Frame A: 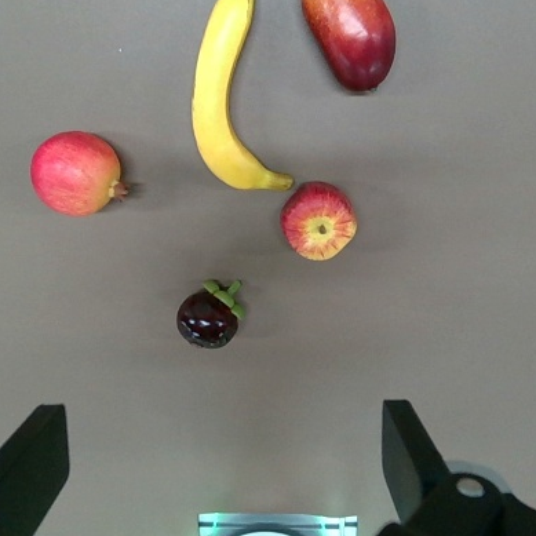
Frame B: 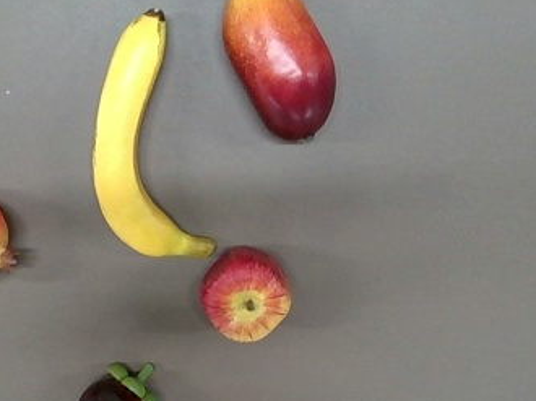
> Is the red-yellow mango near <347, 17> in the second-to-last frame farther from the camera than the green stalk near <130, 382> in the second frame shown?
No.
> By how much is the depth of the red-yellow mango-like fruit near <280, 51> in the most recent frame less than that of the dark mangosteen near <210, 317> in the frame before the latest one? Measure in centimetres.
10.0
